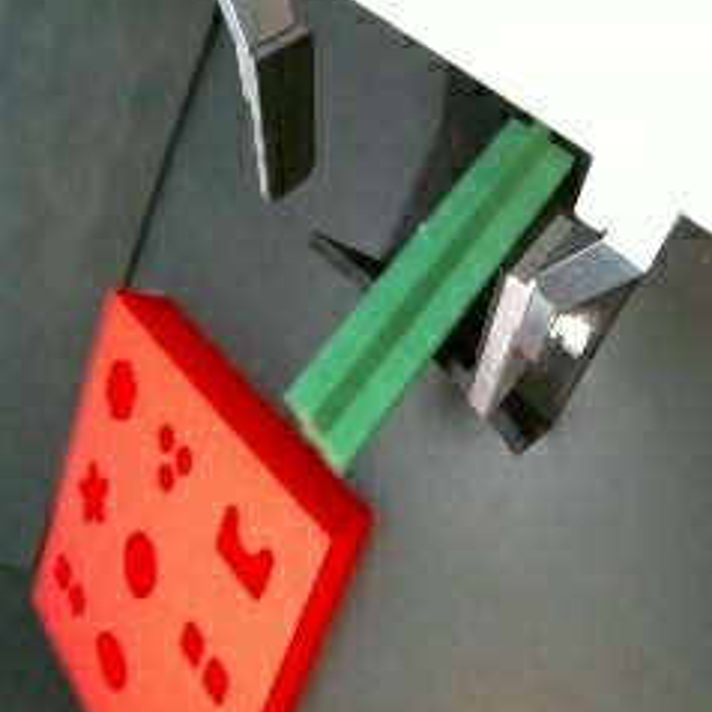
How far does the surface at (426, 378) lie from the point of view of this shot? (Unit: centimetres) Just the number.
27.6
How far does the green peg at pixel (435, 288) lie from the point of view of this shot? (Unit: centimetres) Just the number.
20.0
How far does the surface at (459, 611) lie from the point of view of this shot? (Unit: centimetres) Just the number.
26.4
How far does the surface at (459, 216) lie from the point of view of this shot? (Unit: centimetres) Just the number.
20.3
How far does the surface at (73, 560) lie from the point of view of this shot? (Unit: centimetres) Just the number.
37.2
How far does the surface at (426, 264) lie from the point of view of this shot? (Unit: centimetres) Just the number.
19.6
